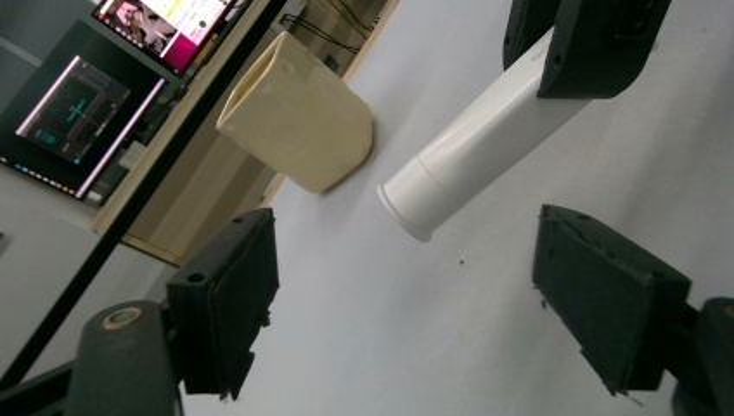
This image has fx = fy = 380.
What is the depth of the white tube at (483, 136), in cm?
11.8
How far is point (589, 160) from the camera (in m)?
0.170
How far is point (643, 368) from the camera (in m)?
0.065
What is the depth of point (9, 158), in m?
1.429
